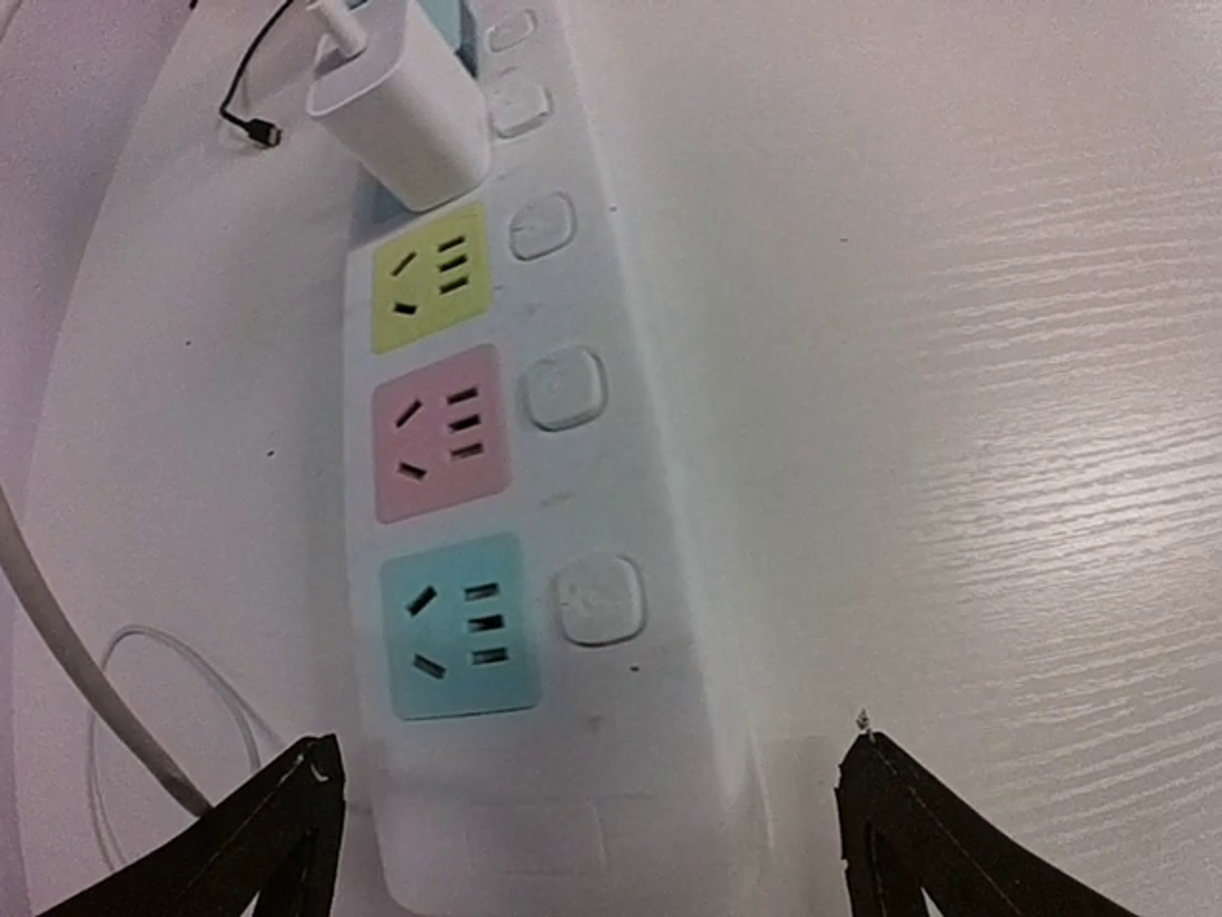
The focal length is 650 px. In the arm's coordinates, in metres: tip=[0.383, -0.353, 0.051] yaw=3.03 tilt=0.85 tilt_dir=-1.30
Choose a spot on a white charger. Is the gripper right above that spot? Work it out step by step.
White charger: at (392, 90)
Where the gripper would land: (616, 772)
Gap right in the image ≈ -0.034 m
Gap up in the image ≈ 0.131 m
Image right, in the arm's axes = (cos(yaw), sin(yaw)) = (cos(3.03), sin(3.03)) = (-0.994, 0.111)
Image up, in the arm's axes = (-sin(yaw), cos(yaw)) = (-0.111, -0.994)
Move = gap right * image right + gap up * image up = -0.034 * (-0.994, 0.111) + 0.131 * (-0.111, -0.994) = (0.019, -0.134) m
Goal = tip + move = (0.383, -0.353) + (0.019, -0.134) = (0.402, -0.487) m
Distance to move = sqrt(0.019^2 + (-0.134)^2) = 0.135 m
Lined up (within 0.02 m)? 0.135 >= 0.02, so no
